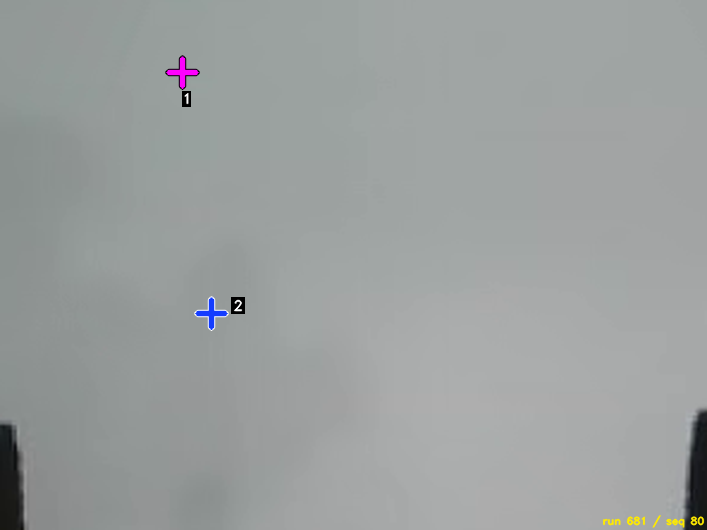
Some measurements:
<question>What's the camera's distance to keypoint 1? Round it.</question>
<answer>About 18 inches</answer>
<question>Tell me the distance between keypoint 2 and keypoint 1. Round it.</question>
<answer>About 4 inches</answer>
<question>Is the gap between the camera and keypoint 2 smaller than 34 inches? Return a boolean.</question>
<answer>True</answer>
